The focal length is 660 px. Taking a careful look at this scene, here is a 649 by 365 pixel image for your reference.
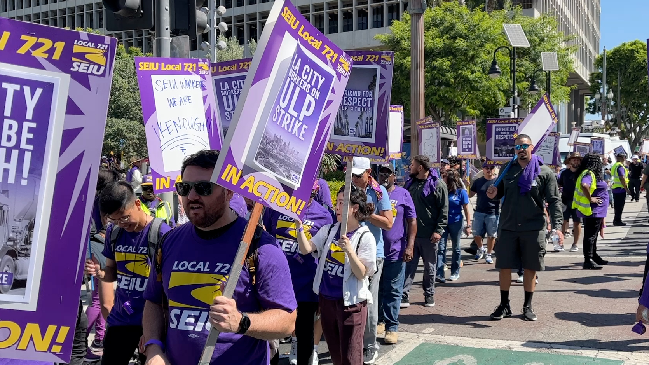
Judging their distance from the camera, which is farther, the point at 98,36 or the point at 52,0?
the point at 52,0

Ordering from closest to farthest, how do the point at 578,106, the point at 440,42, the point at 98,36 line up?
the point at 98,36
the point at 440,42
the point at 578,106

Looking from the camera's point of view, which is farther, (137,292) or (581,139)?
(581,139)

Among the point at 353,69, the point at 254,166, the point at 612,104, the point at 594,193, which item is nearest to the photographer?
the point at 254,166

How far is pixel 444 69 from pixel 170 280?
3018 cm

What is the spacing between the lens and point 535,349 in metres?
6.12

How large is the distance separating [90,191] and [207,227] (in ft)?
2.46

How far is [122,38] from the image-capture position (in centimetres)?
5641

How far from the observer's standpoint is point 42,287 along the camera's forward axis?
1951 millimetres

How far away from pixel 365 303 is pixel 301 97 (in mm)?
2169

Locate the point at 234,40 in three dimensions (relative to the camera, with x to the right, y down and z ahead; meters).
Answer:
(-6.04, -9.48, 44.43)

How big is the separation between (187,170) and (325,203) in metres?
3.22

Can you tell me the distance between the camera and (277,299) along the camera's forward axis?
2681 millimetres

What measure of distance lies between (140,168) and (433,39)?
18.2 m

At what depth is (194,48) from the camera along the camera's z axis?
56068 millimetres

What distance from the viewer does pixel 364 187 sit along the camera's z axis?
20.4 feet

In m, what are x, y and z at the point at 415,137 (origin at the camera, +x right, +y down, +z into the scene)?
(1.78, -0.88, 13.10)

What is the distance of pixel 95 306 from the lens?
5850 millimetres

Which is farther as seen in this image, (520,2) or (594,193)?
(520,2)

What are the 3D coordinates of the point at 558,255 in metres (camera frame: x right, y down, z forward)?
(4.28, 1.34, 12.21)

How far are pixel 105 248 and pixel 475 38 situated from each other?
29687 millimetres

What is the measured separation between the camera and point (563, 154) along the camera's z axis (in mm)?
32896

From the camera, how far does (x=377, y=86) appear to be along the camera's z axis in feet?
17.9
